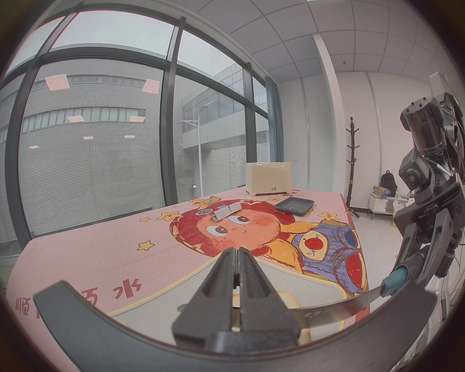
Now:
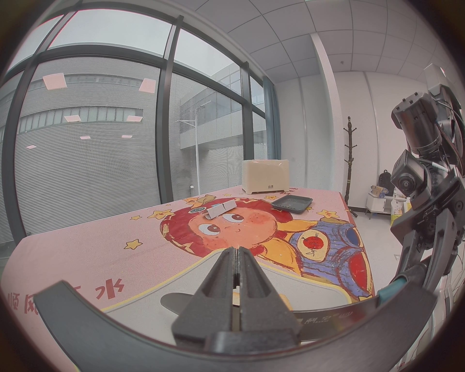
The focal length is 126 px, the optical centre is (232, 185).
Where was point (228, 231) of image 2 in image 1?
[235, 232]
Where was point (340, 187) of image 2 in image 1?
[342, 188]
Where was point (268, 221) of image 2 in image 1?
[272, 223]
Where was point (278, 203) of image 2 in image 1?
[281, 205]
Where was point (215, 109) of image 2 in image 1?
[218, 109]
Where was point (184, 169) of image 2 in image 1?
[186, 169]
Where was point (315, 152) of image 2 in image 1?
[318, 152]
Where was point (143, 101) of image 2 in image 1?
[145, 101]
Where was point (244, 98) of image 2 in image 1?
[246, 98]
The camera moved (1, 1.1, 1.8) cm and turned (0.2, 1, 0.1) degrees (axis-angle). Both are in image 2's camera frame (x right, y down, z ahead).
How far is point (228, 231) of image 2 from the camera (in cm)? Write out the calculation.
Same point in image 1: (235, 232)
Lens distortion: small
Without the rotation = (235, 232) rotated by (-0.2, -1, -0.1) degrees = (233, 232)
Disparity in x = 233 - 228 = 5 px, too small to triangulate
Estimated depth: about 25.8 cm
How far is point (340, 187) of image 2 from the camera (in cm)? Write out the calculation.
Same point in image 1: (342, 188)
Lens distortion: too large to triangulate
Estimated depth: about 133.8 cm
